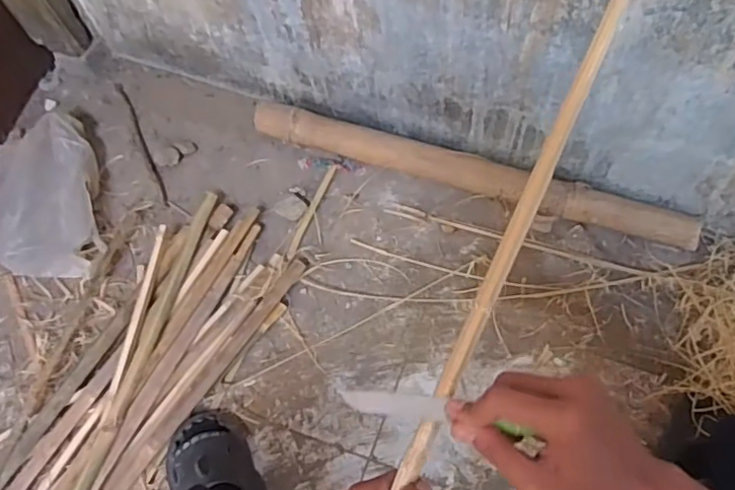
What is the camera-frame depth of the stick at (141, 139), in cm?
116.9
